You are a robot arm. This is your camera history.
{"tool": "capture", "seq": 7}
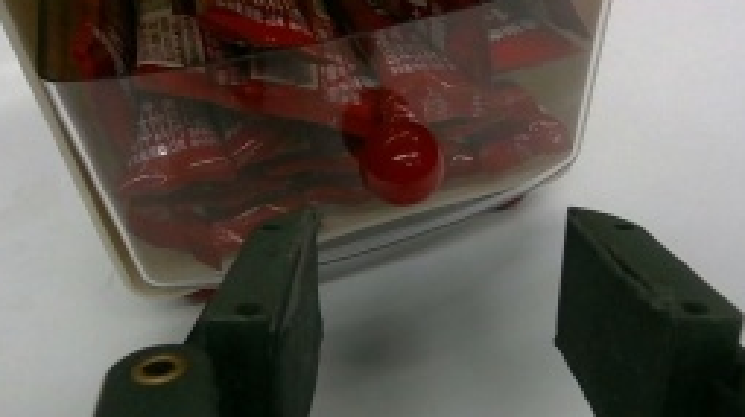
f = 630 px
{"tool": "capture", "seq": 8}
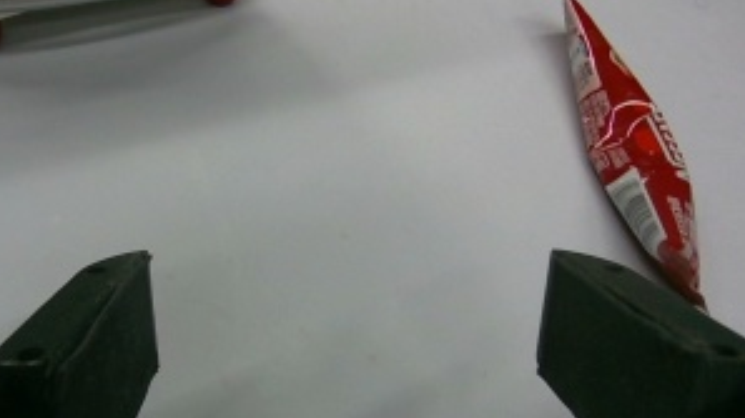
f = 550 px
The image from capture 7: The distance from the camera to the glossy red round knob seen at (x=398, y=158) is 126 mm.
